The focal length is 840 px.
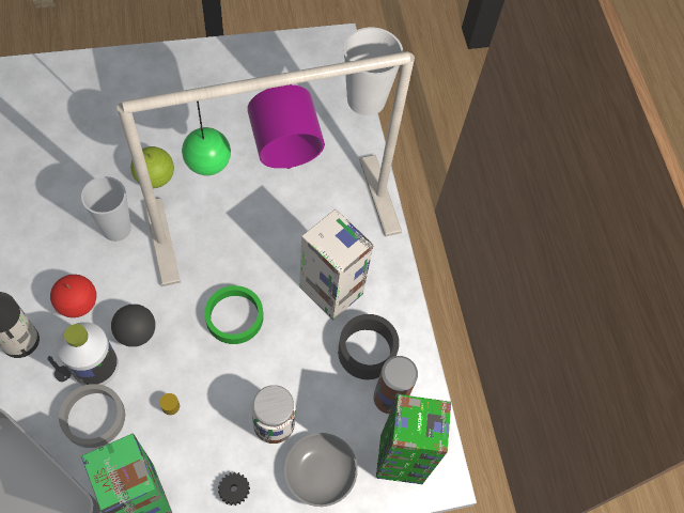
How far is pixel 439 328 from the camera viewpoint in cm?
234.0

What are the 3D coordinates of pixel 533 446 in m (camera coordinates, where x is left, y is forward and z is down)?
(-0.442, 1.923, 0.437)

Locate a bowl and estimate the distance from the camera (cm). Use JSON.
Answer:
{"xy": [321, 469], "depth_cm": 127.8}

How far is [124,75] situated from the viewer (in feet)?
5.159

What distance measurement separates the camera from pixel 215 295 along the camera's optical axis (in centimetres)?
136.9

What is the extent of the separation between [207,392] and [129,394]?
0.118 metres

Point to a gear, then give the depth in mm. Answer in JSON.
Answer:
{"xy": [230, 483], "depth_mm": 1249}

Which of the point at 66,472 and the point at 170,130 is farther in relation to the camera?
the point at 170,130

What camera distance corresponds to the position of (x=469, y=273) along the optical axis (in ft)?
7.323

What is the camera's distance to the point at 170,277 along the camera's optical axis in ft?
4.562

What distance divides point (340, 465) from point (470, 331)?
108.9 cm

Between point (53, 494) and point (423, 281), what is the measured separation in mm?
1355

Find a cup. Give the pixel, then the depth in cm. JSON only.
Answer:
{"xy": [364, 83], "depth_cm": 117.2}

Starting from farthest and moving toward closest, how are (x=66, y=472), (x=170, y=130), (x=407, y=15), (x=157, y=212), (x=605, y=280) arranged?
(x=407, y=15) → (x=170, y=130) → (x=605, y=280) → (x=157, y=212) → (x=66, y=472)

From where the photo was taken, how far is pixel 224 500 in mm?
1249

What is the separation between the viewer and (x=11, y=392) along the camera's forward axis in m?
1.305

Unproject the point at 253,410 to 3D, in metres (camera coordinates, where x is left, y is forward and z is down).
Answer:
(0.125, 1.204, 0.219)

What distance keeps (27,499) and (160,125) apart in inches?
26.23

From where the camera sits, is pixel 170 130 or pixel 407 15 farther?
pixel 407 15

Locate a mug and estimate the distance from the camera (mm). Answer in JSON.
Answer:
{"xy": [284, 120], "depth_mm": 1110}

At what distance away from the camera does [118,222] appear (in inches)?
53.73
